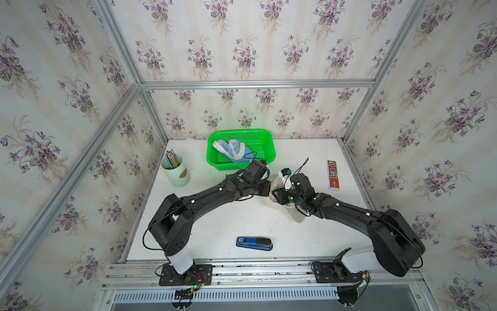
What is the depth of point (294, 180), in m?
0.694
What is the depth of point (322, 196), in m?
0.658
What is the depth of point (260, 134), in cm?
115.7
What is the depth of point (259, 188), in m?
0.731
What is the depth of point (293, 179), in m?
0.705
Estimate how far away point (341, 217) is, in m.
0.550
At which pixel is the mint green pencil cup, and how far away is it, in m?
(179, 176), 0.938 m
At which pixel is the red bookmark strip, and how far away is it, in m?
(333, 179), 1.022 m
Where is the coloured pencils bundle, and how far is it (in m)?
(172, 160), 0.923 m
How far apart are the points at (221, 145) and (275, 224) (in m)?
0.510
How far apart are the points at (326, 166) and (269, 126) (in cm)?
42.0
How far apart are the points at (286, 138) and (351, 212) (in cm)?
78.4
